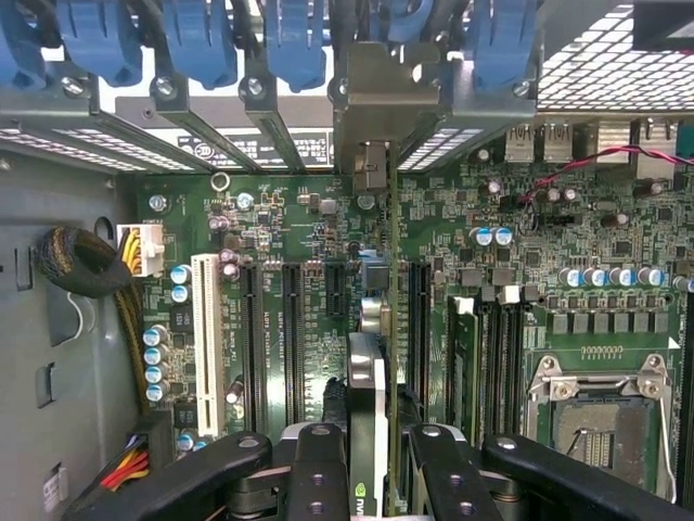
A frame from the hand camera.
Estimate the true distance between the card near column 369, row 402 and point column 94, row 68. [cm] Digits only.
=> 10.7
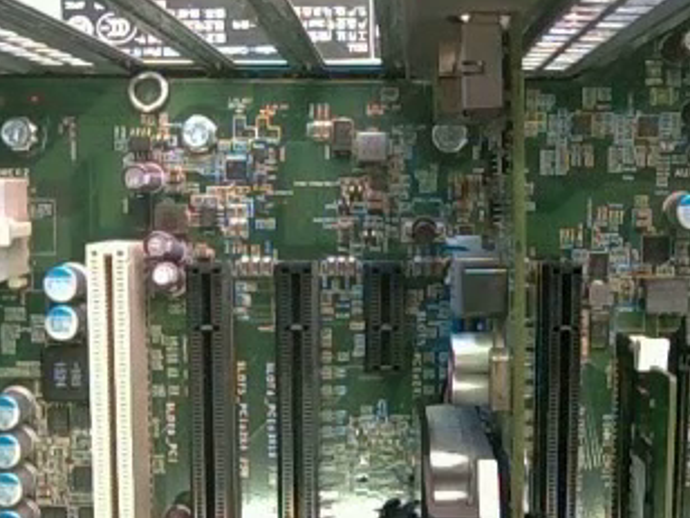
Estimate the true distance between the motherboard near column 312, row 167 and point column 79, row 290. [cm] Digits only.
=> 6.0
